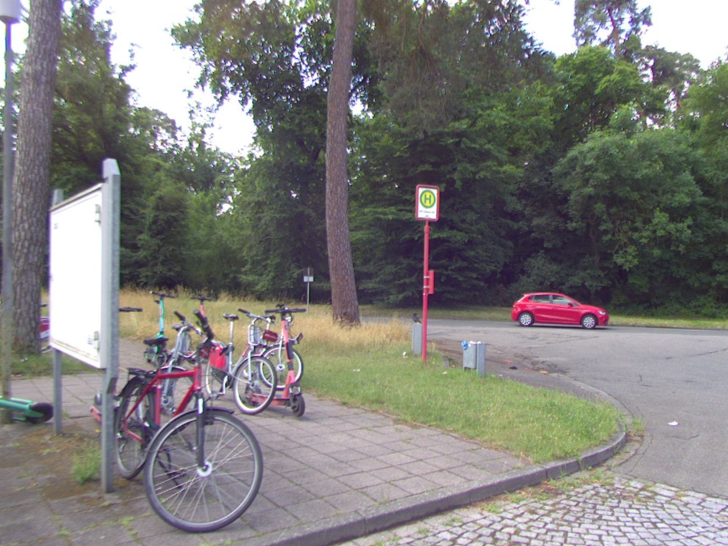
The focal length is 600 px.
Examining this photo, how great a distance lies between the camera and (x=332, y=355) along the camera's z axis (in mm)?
12588

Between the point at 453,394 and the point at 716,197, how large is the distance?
36957mm

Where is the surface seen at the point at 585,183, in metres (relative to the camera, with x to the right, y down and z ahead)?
(13.19, -5.10, 35.29)

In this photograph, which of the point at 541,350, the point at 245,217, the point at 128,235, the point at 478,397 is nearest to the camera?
the point at 478,397

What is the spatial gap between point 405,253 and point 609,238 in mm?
11952

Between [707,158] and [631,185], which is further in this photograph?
[707,158]

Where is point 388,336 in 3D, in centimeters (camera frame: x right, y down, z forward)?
(68, 165, 1601)

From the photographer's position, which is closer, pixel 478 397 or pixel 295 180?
pixel 478 397

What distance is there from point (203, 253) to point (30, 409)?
38205mm

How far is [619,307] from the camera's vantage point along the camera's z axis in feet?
124

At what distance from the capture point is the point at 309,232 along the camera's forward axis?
130 feet

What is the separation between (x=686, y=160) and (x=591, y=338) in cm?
2407

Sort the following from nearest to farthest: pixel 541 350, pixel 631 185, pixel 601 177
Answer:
pixel 541 350
pixel 601 177
pixel 631 185

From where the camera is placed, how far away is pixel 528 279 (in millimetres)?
38318

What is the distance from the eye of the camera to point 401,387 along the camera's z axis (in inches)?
333

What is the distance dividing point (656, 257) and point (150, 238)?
33.6 metres

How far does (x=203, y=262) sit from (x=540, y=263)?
2397 cm

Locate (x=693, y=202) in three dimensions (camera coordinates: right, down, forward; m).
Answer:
(21.09, -4.32, 37.53)

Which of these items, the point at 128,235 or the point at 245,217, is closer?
the point at 245,217

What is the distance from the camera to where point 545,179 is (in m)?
38.3

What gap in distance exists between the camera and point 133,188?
147 feet

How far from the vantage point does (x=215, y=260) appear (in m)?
44.1

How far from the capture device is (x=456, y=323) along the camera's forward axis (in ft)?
85.6
